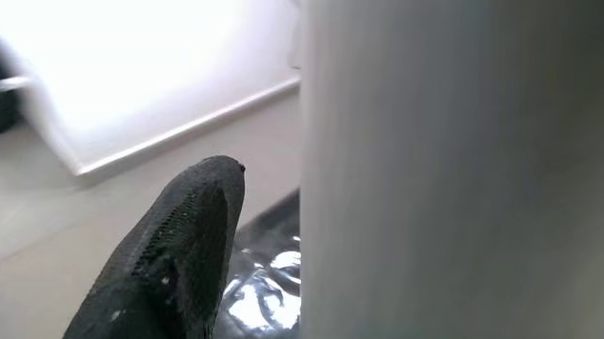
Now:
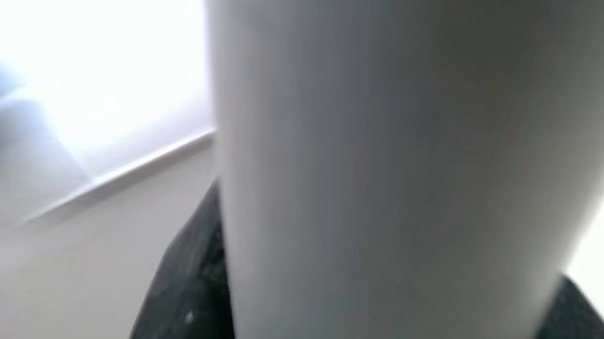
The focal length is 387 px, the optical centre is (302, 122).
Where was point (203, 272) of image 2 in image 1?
on the gripper
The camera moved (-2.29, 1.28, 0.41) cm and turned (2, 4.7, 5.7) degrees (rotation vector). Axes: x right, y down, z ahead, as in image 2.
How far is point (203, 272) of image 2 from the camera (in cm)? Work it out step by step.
In image 1: it moves with the camera, so can't triangulate
Estimated depth ≈ 6.6 cm
